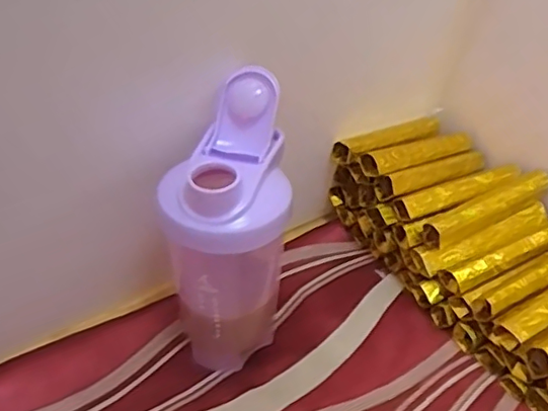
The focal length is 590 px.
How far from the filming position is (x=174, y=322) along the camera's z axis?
19.16 inches

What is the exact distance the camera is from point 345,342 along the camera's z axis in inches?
18.94

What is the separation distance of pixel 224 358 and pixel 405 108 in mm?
319

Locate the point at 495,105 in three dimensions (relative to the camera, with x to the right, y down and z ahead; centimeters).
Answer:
(22.7, -10.2, 59.7)

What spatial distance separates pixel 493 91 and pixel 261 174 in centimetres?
32.5

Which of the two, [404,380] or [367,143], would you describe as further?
[367,143]

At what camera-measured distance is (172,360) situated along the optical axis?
462 millimetres

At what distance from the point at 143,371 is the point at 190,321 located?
0.178 feet

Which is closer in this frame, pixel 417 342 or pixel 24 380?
pixel 24 380

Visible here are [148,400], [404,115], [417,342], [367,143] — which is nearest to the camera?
[148,400]

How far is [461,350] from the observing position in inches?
18.79

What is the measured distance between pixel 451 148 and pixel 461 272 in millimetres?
144

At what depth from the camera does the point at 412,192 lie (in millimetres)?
515

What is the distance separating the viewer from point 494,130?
60.9cm

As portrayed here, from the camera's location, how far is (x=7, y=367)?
1.454 ft

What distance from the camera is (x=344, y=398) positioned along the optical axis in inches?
17.40

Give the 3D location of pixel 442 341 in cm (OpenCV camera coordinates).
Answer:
(13.9, 11.3, 48.5)

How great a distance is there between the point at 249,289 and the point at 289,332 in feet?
0.240

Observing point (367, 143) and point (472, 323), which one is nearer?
point (472, 323)

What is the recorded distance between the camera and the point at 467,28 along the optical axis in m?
0.562

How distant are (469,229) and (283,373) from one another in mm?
196

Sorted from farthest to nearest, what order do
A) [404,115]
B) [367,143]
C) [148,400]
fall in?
1. [404,115]
2. [367,143]
3. [148,400]

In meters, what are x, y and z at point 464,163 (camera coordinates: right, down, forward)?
(0.184, -0.041, 0.566)
